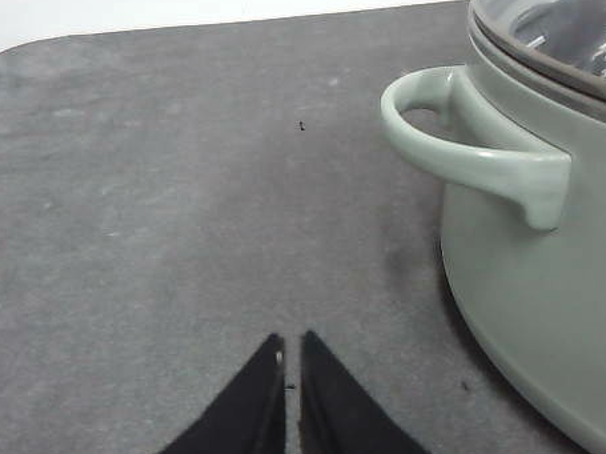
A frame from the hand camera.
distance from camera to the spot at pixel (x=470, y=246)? Around 23.3 centimeters
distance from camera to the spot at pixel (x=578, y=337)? Around 18.7 centimeters
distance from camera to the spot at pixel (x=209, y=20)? Around 70.6 centimeters
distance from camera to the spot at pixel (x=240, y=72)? Around 58.5 centimeters
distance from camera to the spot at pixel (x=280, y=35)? Around 67.2 centimeters
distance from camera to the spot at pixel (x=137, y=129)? Around 49.8 centimeters
